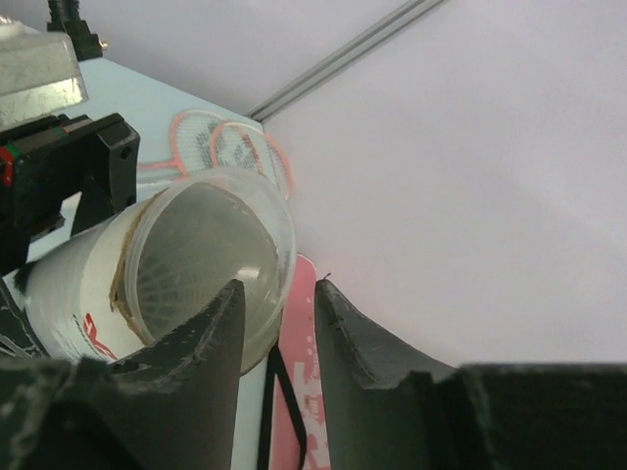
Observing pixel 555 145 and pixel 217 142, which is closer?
pixel 555 145

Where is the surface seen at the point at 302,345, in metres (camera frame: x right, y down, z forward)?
(-0.022, 0.202, 0.776)

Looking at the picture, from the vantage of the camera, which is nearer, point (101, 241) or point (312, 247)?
point (101, 241)

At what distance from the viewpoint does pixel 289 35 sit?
79.2cm

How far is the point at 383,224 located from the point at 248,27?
43.8cm

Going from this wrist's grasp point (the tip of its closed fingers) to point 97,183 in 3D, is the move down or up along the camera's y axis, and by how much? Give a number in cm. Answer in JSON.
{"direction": "up", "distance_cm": 4.5}

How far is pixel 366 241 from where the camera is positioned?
846mm

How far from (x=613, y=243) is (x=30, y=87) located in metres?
0.733

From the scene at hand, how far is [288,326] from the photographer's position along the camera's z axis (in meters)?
0.764

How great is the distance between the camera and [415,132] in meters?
0.806

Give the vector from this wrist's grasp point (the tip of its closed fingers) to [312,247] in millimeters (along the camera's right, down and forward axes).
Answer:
(8, 8, 767)

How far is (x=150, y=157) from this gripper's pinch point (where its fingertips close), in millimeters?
578

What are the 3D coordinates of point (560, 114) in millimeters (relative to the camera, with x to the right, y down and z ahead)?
(382, -188, 684)

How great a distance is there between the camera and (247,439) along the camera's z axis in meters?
0.622

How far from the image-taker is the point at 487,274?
72.7 cm

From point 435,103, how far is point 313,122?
266 mm

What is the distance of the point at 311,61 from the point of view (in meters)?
0.880

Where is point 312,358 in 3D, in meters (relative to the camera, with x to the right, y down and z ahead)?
(-0.004, 0.230, 0.784)

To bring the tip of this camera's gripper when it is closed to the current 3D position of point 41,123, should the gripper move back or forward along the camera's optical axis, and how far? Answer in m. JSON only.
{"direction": "forward", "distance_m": 0.031}

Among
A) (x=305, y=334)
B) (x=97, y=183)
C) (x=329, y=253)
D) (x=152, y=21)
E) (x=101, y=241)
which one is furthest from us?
(x=329, y=253)

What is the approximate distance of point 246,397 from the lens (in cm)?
64.9

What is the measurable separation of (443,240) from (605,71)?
1.122 feet

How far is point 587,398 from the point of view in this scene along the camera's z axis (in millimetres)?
34

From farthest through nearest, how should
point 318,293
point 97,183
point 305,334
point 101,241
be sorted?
1. point 305,334
2. point 97,183
3. point 101,241
4. point 318,293

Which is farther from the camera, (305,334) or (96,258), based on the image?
(305,334)

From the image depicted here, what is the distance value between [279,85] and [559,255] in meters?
0.630

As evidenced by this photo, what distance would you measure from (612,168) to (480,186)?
17.9 cm
